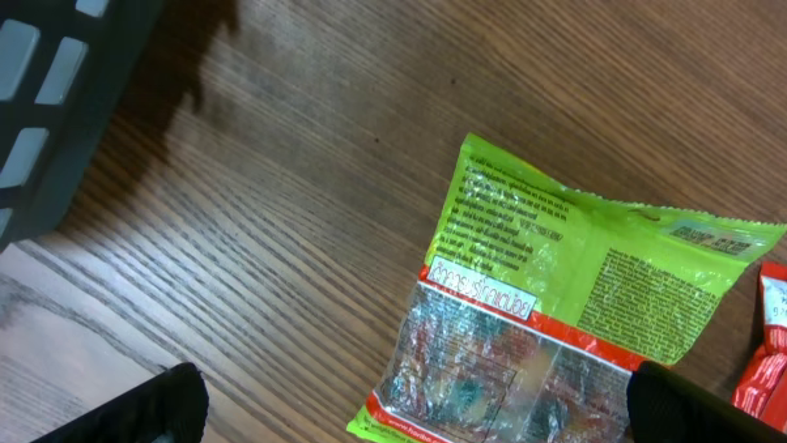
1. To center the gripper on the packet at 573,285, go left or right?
Right.
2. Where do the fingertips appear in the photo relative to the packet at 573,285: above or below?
In the photo, the fingertips are below the packet at 573,285.
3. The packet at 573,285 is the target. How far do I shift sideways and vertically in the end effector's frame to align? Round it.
Shift 7 centimetres to the right and 3 centimetres down.
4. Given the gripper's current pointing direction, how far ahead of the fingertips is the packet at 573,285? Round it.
9 centimetres from the fingertips.
